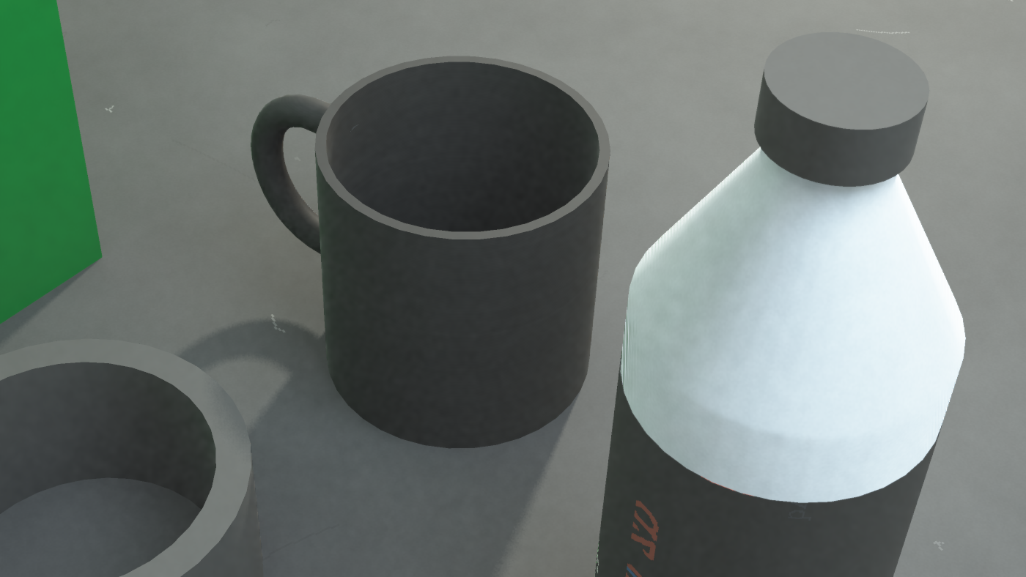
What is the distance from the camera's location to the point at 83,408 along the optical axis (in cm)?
45.5

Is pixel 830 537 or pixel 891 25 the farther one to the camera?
pixel 891 25

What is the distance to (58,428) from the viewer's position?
18.05 inches

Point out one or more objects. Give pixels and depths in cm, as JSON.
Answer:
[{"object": "bottle", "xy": [788, 343], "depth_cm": 31.2}]

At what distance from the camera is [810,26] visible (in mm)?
659

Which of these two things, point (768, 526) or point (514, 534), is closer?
point (768, 526)

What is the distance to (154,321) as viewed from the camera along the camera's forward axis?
20.60 inches

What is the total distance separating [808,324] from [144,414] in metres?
0.21

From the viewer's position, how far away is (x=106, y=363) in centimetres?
44.3

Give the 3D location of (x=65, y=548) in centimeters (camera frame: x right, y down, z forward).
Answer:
(-12.4, 7.2, 45.7)

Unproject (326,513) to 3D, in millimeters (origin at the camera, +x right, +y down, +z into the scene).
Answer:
(-53, 64, 470)

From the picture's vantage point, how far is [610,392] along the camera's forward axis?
0.51 m

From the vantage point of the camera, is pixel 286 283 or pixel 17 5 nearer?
pixel 17 5

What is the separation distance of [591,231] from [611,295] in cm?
8.3

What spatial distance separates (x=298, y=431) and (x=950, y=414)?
0.653 ft

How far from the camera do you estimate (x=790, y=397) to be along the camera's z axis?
0.31 metres

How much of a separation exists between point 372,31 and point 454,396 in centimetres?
21.9

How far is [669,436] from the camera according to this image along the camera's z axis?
1.094 ft
